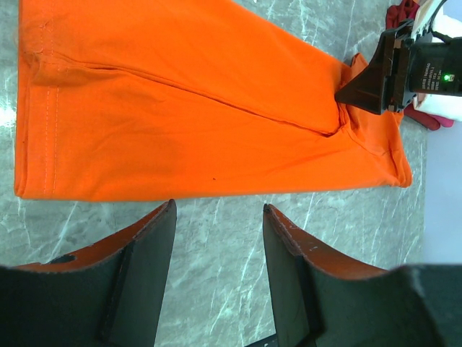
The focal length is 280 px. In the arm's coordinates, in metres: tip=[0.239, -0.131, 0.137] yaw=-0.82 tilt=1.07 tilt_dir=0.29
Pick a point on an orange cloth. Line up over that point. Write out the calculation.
Orange cloth: at (151, 99)
Where the gripper would land: (133, 197)
Gap right in the picture ≈ 0.013 m
Gap up in the picture ≈ 0.087 m
Picture right, in the arm's axes = (cos(yaw), sin(yaw)) = (cos(-0.82), sin(-0.82)) = (0.682, -0.731)
Picture up, in the arm's axes = (-sin(yaw), cos(yaw)) = (0.731, 0.682)
Move = gap right · picture right + gap up · picture up = 0.013 · (0.682, -0.731) + 0.087 · (0.731, 0.682) = (0.072, 0.050) m
New position = tip + move = (0.239, -0.131) + (0.072, 0.050) = (0.311, -0.081) m
Length of the move = √(0.072² + 0.050²) = 0.088 m
Lined up before the move (within 0.02 m)? 0.088 ≥ 0.02, so no
